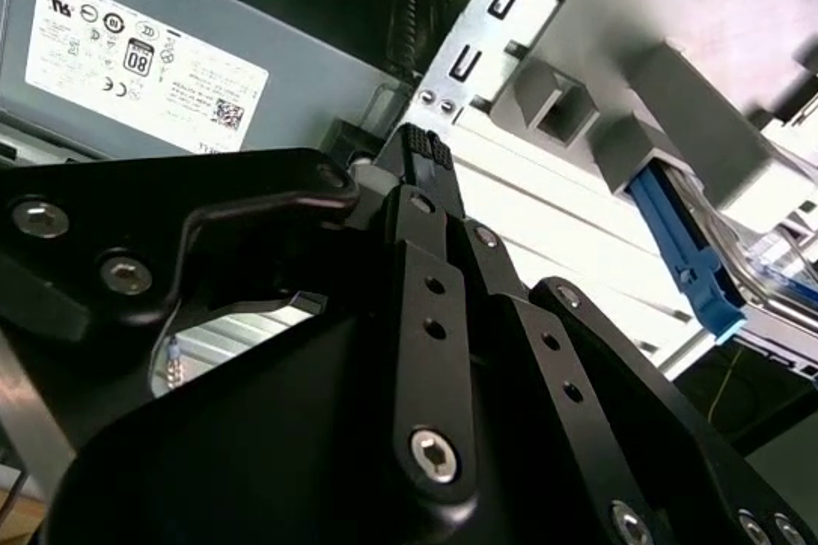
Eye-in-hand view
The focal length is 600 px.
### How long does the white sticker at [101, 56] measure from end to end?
7.7 cm

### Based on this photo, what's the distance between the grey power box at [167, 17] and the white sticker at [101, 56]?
2.9 cm

